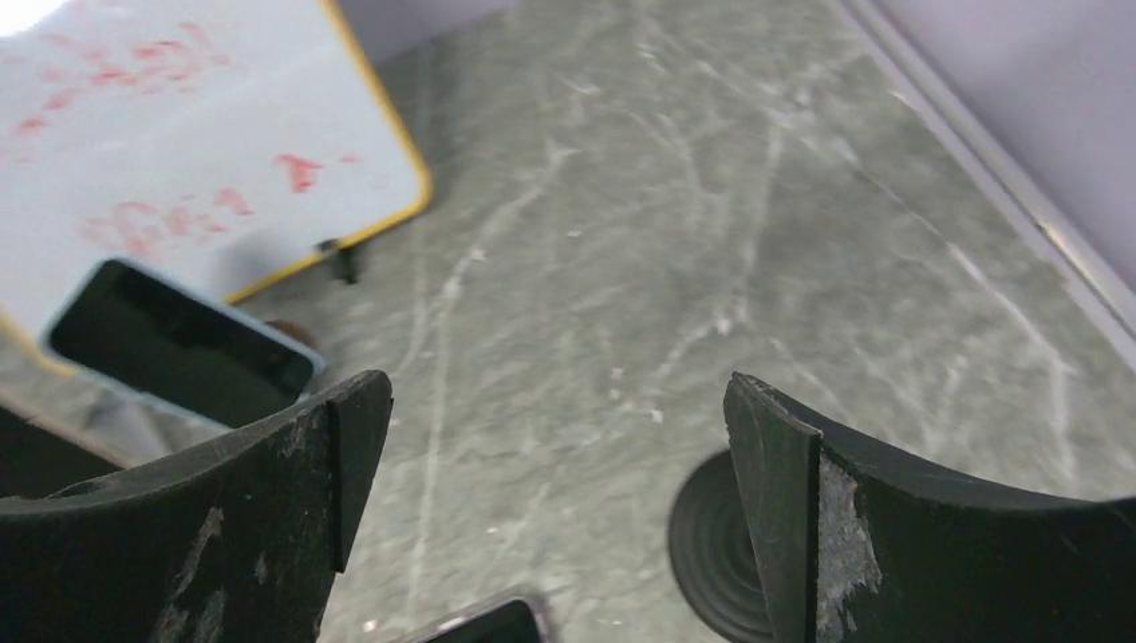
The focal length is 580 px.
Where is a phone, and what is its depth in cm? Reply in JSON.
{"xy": [172, 344], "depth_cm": 37.4}
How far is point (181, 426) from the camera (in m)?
0.46
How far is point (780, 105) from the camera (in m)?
0.45
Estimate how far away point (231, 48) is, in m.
0.39
